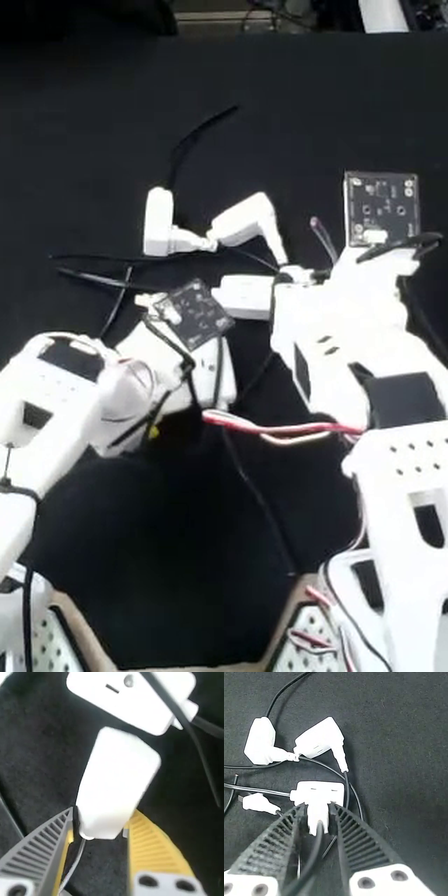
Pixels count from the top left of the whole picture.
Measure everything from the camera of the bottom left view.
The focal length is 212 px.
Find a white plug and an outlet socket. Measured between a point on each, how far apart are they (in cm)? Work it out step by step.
White plug: pixel (117, 781), depth ≈ 9.6 cm
Outlet socket: pixel (129, 695), depth ≈ 9.7 cm
Offset in the image plane ≈ 4.0 cm
Depth offset = 9.7 - 9.6 = 0.1 cm
Total distance = √(offset in the image plane² + depth offset²) = √(4.0² + 0.1²) = 4.0 cm
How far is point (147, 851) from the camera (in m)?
0.09
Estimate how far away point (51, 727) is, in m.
0.12
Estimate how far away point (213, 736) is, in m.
0.11
